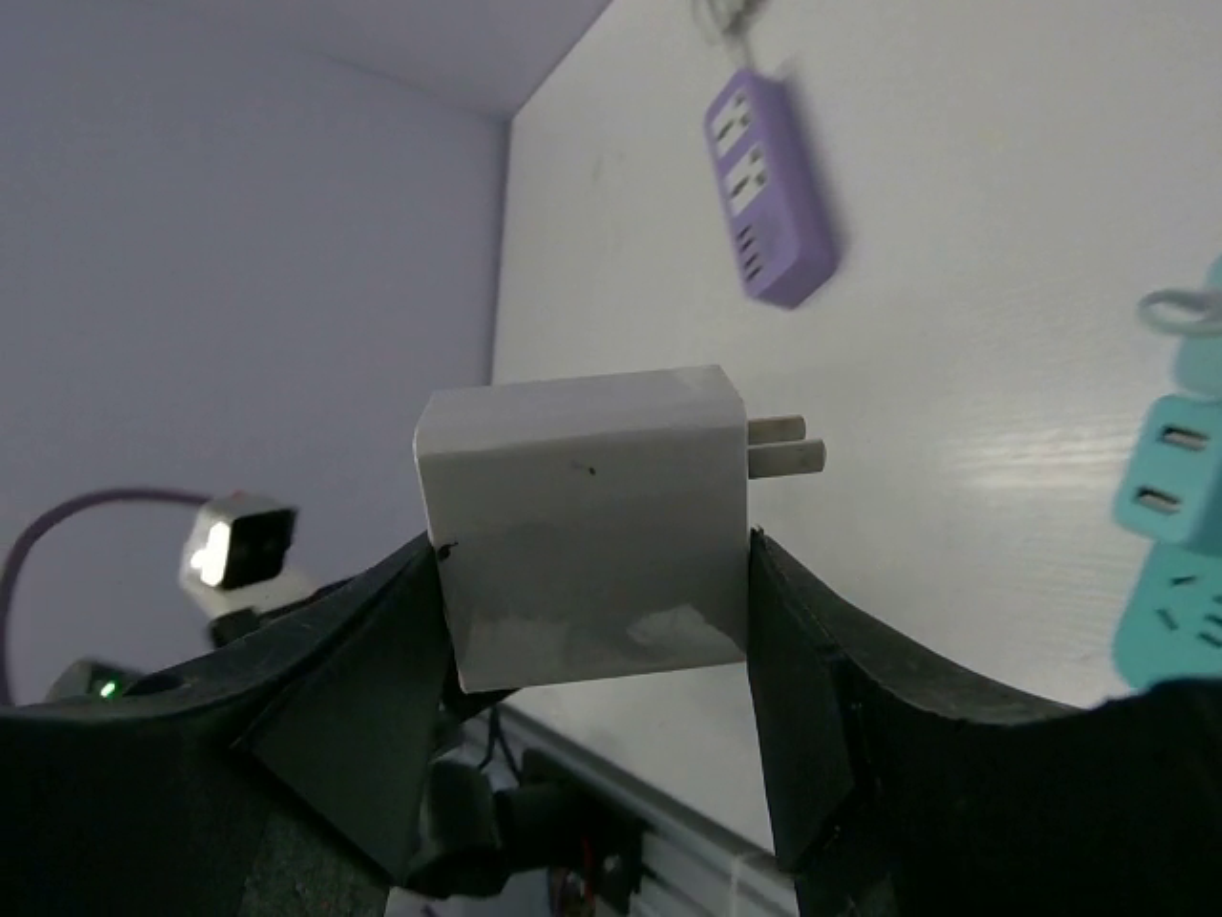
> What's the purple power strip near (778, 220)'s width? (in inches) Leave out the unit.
2.3
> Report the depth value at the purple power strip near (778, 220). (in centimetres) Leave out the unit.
43.3
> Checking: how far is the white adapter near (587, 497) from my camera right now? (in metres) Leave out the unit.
0.124
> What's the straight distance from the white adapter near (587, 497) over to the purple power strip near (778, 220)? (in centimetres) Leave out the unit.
35.4
